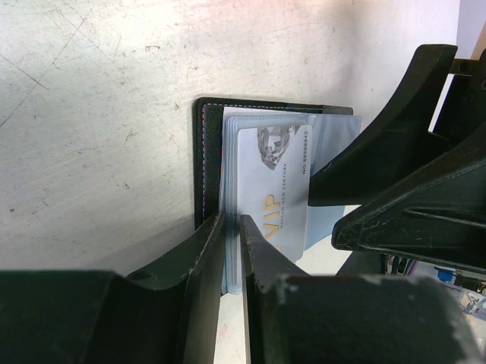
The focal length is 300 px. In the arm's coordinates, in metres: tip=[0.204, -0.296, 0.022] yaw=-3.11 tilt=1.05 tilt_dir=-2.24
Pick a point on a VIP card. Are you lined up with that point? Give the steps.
VIP card: at (274, 189)
Spot straight below the gripper: (230, 219)
Gap right in the picture ≈ 0.027 m
Gap up in the picture ≈ 0.013 m
Picture right, in the arm's axes = (cos(yaw), sin(yaw)) = (cos(-3.11), sin(-3.11)) = (-1.000, -0.032)
Picture up, in the arm's axes = (-sin(yaw), cos(yaw)) = (0.032, -1.000)
Move = gap right × picture right + gap up × picture up = 0.027 × (-1.000, -0.032) + 0.013 × (0.032, -1.000) = (-0.027, -0.014) m
Goal = tip + move = (0.204, -0.296) + (-0.027, -0.014) = (0.177, -0.310) m
Distance to move = √((-0.027)² + (-0.014)²) = 0.030 m
Lined up (within 0.02 m)? 0.030 ≥ 0.02, so no
